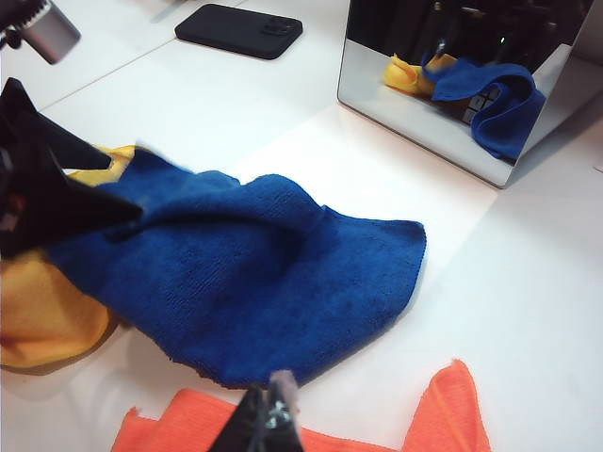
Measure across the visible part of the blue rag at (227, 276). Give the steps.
Actual size: about 13.1 cm
Endpoints: (196, 368), (261, 177)
Size in the image = sqrt((261 - 196)^2 + (368 - 177)^2) = 202 px
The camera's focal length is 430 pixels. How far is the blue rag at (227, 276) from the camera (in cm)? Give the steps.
Depth = focal length * actual size / size in the image = 430 * 13.1 / 202 = 27.9 cm
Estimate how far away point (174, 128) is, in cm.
46.0
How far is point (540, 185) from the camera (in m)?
0.36
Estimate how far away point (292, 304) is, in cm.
30.1
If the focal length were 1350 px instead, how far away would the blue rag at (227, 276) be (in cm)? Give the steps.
Depth = focal length * actual size / size in the image = 1350 * 13.1 / 202 = 87.5 cm
